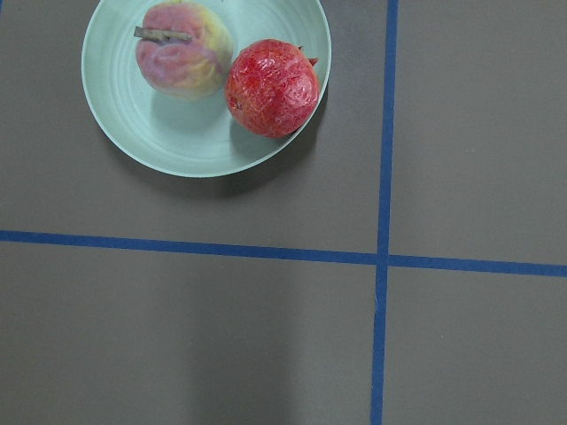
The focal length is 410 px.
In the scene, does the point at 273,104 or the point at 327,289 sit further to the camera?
the point at 327,289

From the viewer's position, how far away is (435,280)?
0.37 meters

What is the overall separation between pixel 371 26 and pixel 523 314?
0.996ft

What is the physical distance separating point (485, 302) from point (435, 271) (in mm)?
51

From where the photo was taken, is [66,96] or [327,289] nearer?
[327,289]

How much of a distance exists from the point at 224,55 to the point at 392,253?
9.00 inches

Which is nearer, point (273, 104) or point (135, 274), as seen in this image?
point (273, 104)

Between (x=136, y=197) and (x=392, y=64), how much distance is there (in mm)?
276

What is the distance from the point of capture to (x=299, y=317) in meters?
0.37

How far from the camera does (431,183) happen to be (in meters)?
0.38

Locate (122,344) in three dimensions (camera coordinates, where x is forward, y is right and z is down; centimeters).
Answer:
(37.4, -14.7, 12.3)

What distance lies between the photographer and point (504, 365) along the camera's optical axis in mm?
357

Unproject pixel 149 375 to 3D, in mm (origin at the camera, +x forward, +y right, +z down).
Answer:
(369, -122, 149)

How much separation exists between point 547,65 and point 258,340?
1.229 ft

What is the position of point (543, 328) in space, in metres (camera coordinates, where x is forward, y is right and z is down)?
(0.360, 0.230, 0.104)

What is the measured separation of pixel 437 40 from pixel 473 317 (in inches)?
10.35

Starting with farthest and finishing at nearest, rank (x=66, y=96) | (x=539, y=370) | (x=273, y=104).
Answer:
(x=66, y=96) → (x=539, y=370) → (x=273, y=104)

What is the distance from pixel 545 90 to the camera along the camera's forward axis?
38.4 cm

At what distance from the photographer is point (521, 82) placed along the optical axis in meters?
0.39

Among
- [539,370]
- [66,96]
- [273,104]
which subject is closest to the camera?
[273,104]

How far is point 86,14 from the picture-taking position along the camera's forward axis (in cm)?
41.5

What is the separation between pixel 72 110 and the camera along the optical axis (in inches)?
15.84

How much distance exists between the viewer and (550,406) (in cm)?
35.2
